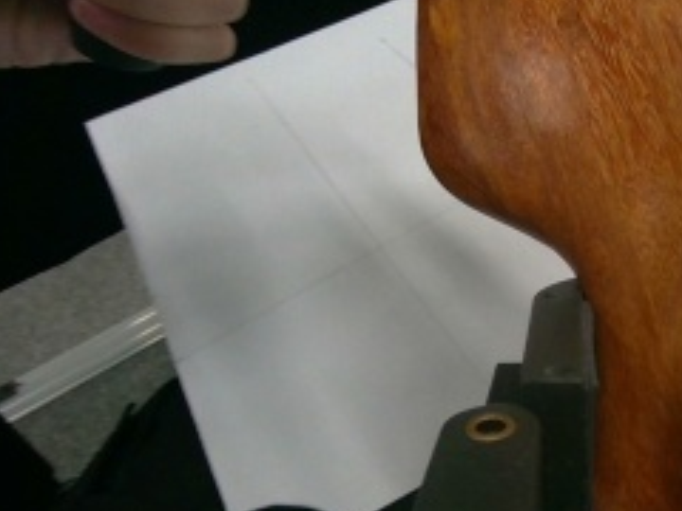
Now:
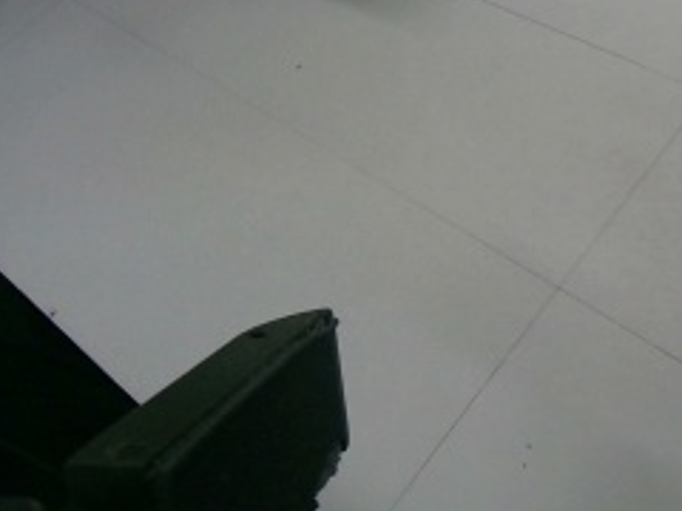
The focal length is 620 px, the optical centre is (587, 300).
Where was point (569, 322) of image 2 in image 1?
out of view
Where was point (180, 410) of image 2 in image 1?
on the gripper
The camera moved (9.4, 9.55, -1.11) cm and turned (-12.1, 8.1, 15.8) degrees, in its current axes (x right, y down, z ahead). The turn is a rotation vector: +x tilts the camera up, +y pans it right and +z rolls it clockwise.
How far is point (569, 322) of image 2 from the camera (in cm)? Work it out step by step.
In image 1: out of view, so can't triangulate
Estimated depth ≈ 19.8 cm
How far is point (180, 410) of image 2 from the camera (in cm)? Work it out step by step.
In image 1: it moves with the camera, so can't triangulate
Estimated depth ≈ 6.4 cm
